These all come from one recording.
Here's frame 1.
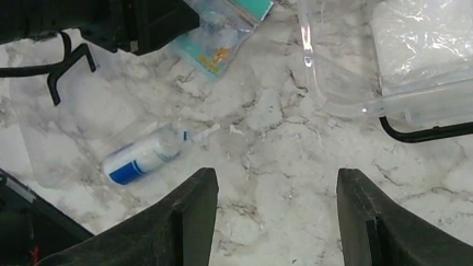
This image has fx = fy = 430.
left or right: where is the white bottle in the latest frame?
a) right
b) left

b

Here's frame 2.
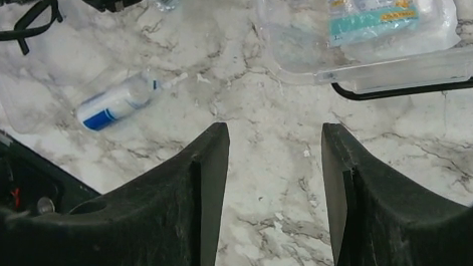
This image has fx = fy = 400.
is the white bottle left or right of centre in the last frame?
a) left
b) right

a

